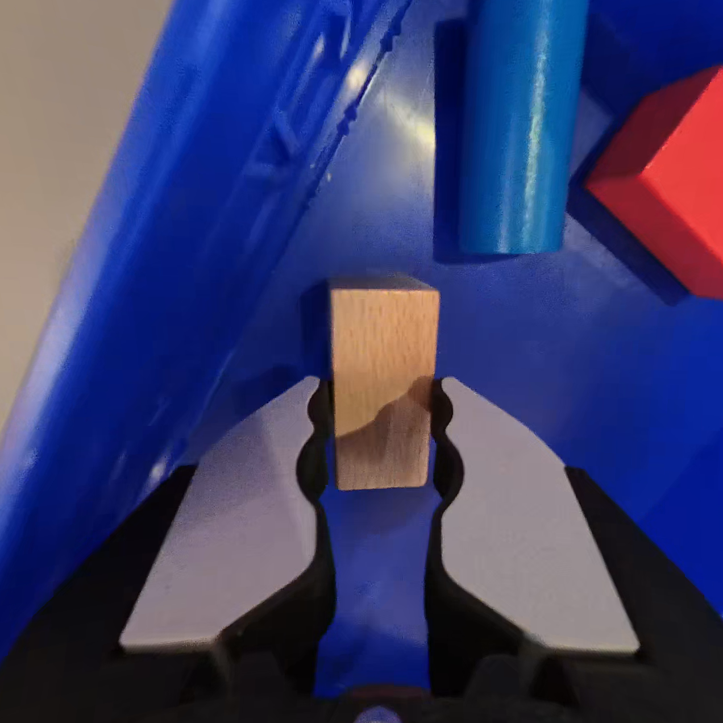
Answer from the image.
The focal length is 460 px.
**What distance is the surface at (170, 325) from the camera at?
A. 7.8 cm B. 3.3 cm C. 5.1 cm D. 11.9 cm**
A

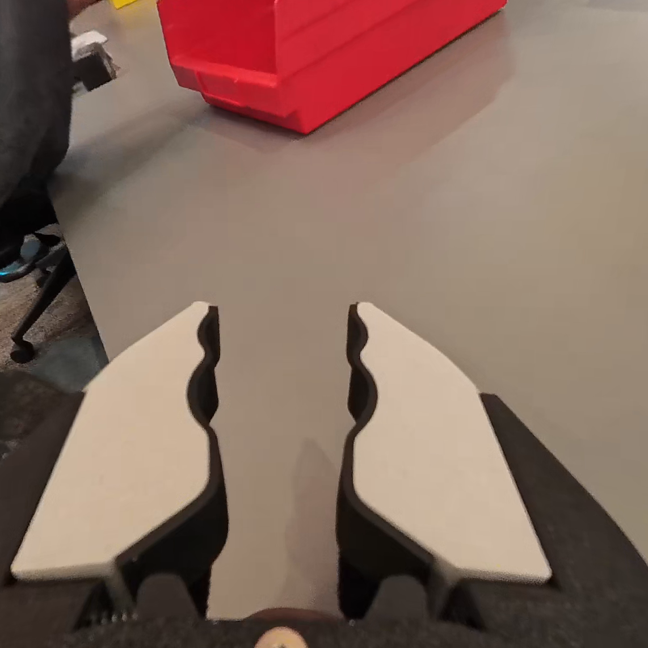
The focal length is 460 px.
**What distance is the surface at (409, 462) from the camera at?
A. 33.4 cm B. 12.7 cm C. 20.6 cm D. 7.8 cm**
D

